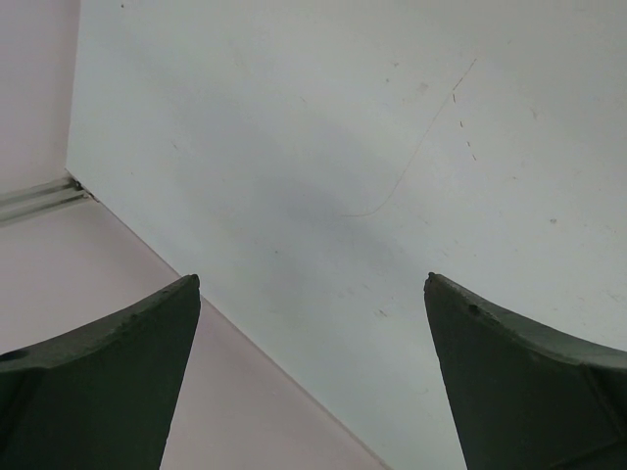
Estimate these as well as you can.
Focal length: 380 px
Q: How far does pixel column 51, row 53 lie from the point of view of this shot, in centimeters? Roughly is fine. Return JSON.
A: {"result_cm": 44}
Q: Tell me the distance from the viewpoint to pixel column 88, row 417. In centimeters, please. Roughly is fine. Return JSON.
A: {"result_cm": 8}
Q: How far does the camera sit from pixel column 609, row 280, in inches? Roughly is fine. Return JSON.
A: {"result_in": 11}
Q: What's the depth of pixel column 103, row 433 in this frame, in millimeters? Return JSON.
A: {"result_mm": 81}
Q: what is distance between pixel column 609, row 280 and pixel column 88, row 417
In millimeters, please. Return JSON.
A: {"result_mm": 323}
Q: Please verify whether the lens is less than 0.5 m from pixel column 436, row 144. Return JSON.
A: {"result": true}
